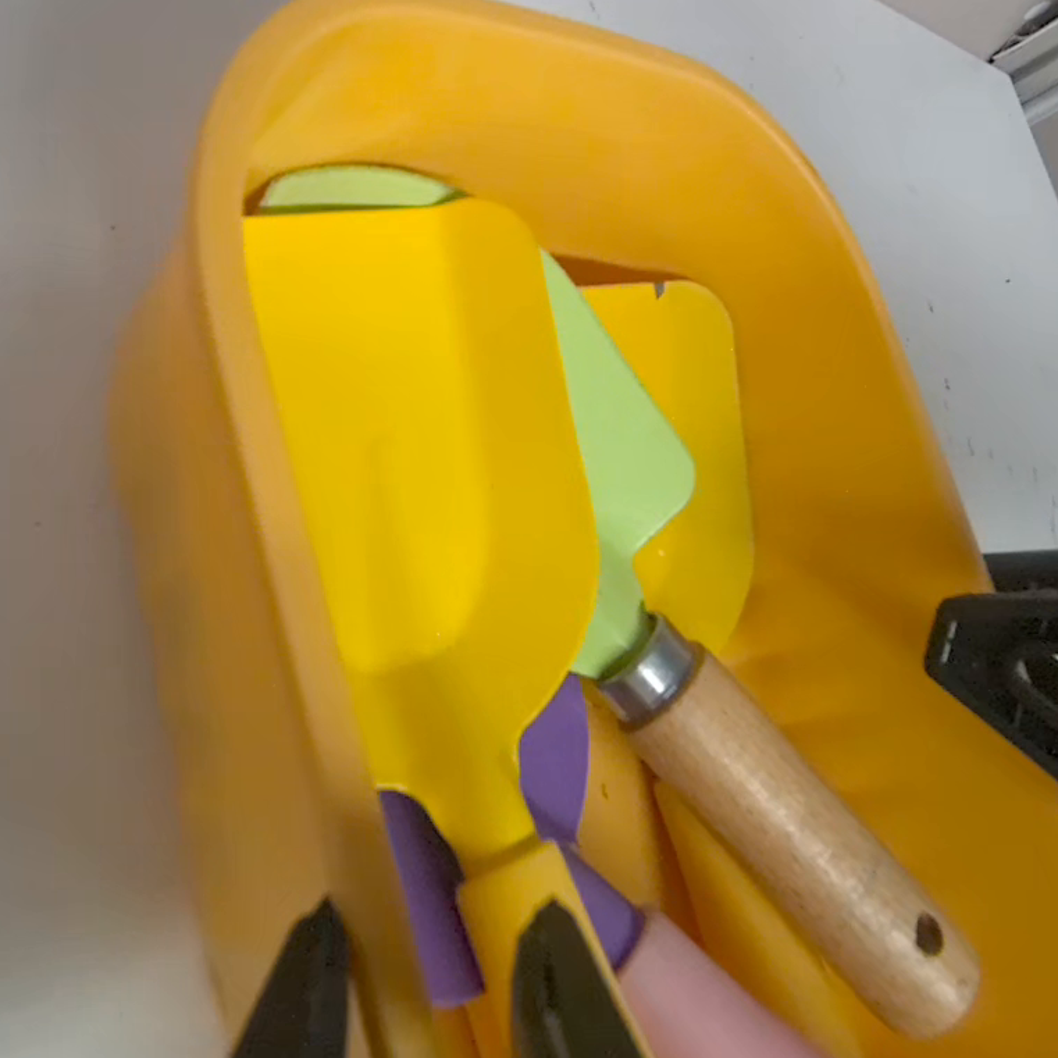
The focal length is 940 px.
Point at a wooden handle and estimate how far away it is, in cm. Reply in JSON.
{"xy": [709, 743], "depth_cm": 16.5}
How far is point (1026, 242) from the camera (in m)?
0.51
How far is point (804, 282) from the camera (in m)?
0.20
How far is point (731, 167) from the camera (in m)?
0.18
